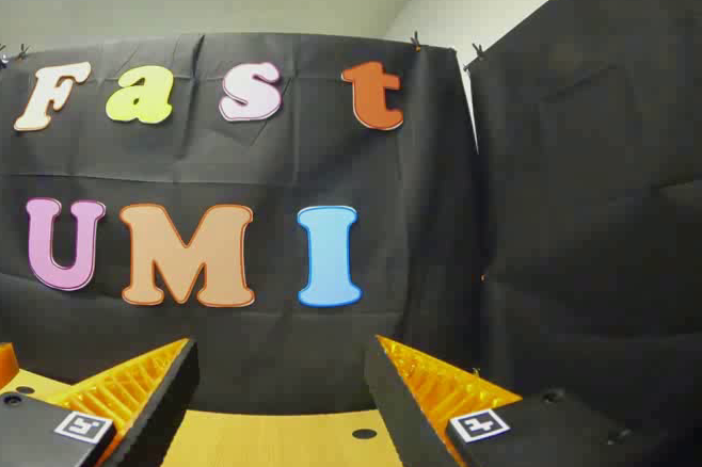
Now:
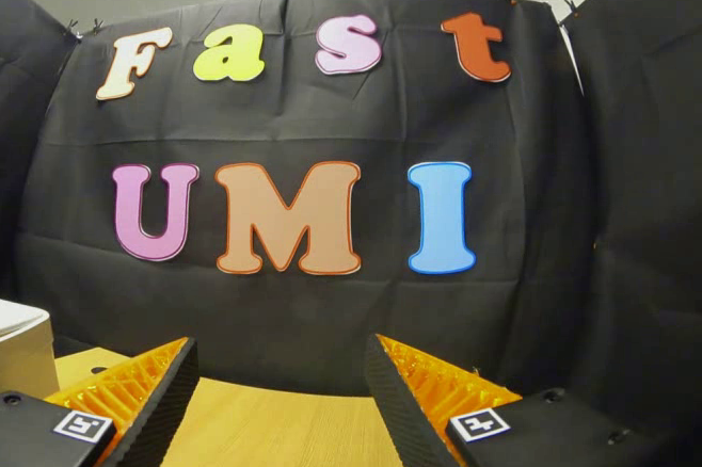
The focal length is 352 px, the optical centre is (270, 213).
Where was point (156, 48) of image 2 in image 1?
[74, 82]
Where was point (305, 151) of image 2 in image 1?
[203, 194]
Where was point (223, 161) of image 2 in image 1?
[128, 200]
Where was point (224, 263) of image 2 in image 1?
[129, 295]
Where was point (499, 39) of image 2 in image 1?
[397, 88]
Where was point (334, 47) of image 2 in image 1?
[238, 94]
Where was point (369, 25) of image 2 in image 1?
[273, 73]
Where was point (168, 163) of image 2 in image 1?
[77, 199]
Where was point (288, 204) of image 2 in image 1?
[186, 242]
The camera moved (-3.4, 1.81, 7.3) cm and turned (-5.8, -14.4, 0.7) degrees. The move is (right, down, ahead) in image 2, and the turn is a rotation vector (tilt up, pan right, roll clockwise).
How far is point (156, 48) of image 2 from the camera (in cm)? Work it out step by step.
Same point in image 1: (74, 82)
Lens distortion: too large to triangulate
Depth by eye ≈ 101.6 cm
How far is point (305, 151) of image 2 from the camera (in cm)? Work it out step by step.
Same point in image 1: (203, 194)
Lens distortion: too large to triangulate
Depth by eye ≈ 83.2 cm
